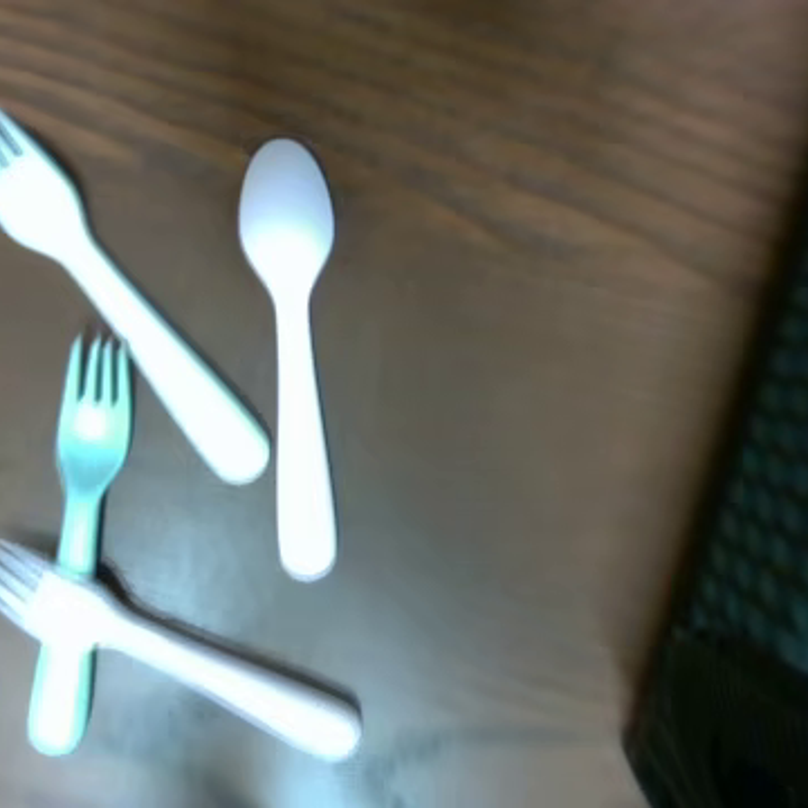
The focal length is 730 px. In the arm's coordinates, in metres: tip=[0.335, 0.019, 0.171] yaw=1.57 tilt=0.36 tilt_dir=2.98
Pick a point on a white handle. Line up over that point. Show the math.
White handle: pixel (225, 434)
Spot straight below the gripper: (286, 447)
Gap right in the picture ~ -0.023 m
Gap up in the picture ~ 0.005 m
Picture right, in the arm's axes = (cos(yaw), sin(yaw)) = (cos(1.57), sin(1.57)) = (0.001, 1.000)
Picture up, in the arm's axes = (-sin(yaw), cos(yaw)) = (-1.000, 0.001)
Move = gap right * picture right + gap up * picture up = -0.023 * (0.001, 1.000) + 0.005 * (-1.000, 0.001) = (-0.005, -0.023) m
New position = tip + move = (0.335, 0.019) + (-0.005, -0.023) = (0.330, -0.004) m
Distance to move = sqrt((-0.005)**2 + (-0.023)**2) = 0.024 m
Lined up already (within 0.02 m)? 0.024 >= 0.02, so no
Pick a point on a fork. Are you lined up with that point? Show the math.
Fork: pixel (25, 187)
Spot straight below the gripper: (286, 447)
Gap right in the picture ~ -0.094 m
Gap up in the picture ~ 0.094 m
Picture right, in the arm's axes = (cos(yaw), sin(yaw)) = (cos(1.57), sin(1.57)) = (0.001, 1.000)
Picture up, in the arm's axes = (-sin(yaw), cos(yaw)) = (-1.000, 0.001)
Move = gap right * picture right + gap up * picture up = -0.094 * (0.001, 1.000) + 0.094 * (-1.000, 0.001) = (-0.094, -0.094) m
New position = tip + move = (0.335, 0.019) + (-0.094, -0.094) = (0.241, -0.075) m
Distance to move = sqrt((-0.094)**2 + (-0.094)**2) = 0.133 m
Lined up (within 0.02 m)? 0.133 >= 0.02, so no
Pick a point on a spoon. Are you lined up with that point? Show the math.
Spoon: pixel (283, 214)
Spot straight below the gripper: (286, 447)
Gap right in the picture ~ -0.002 m
Gap up in the picture ~ 0.085 m
Picture right, in the arm's axes = (cos(yaw), sin(yaw)) = (cos(1.57), sin(1.57)) = (0.001, 1.000)
Picture up, in the arm's axes = (-sin(yaw), cos(yaw)) = (-1.000, 0.001)
Move = gap right * picture right + gap up * picture up = -0.002 * (0.001, 1.000) + 0.085 * (-1.000, 0.001) = (-0.085, -0.002) m
New position = tip + move = (0.335, 0.019) + (-0.085, -0.002) = (0.250, 0.017) m
Distance to move = sqrt((-0.085)**2 + (-0.002)**2) = 0.085 m
Lined up (within 0.02 m)? 0.085 >= 0.02, so no
